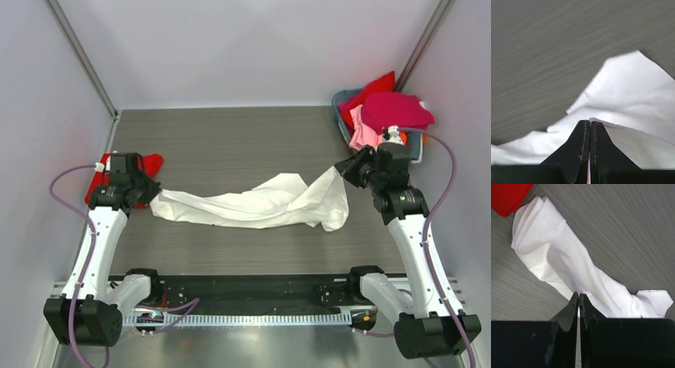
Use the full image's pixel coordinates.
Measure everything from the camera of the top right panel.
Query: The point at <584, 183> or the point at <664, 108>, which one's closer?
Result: Going with the point at <584, 183>.
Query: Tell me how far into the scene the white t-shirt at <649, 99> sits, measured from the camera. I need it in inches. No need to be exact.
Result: That's 15 inches.
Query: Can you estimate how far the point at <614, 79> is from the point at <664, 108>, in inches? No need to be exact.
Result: ~4 inches
